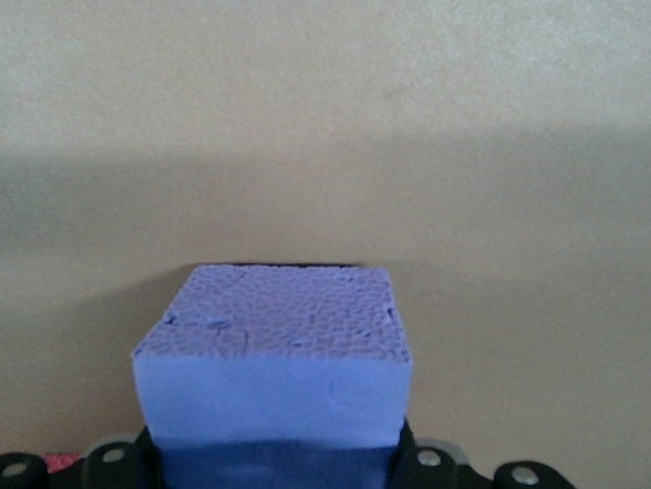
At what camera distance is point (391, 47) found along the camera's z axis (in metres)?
0.161

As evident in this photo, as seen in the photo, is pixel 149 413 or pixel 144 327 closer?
pixel 149 413

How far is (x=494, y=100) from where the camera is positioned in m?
0.168

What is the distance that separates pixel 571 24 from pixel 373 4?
6.5 centimetres

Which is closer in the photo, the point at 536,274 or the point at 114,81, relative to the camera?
the point at 114,81

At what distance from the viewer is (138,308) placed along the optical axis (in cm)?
17.5

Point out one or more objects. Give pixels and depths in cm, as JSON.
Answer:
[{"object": "blue block", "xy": [275, 351], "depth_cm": 11.4}]

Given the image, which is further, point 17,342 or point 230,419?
point 17,342

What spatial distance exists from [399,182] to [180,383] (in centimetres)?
9.6

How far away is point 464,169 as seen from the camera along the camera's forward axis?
17.3 cm

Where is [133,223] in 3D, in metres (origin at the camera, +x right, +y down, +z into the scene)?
(-0.063, -0.007, 0.168)

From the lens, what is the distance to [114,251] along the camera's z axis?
0.170 m

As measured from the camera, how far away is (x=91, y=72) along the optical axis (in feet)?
0.510

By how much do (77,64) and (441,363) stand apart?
158mm

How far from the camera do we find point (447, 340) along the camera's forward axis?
0.188 m

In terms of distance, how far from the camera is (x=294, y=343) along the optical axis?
117 mm

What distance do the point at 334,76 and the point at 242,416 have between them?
0.105 m

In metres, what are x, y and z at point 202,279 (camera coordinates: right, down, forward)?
(-0.038, 0.011, 0.158)
